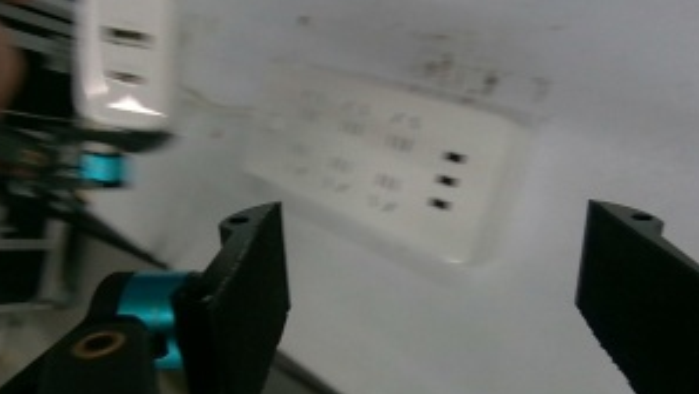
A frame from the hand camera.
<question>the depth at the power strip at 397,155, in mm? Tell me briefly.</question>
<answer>The distance between the lens and the power strip at 397,155 is 314 millimeters.</answer>
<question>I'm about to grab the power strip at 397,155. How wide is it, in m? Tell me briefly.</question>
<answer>The power strip at 397,155 is roughly 0.089 meters across.</answer>
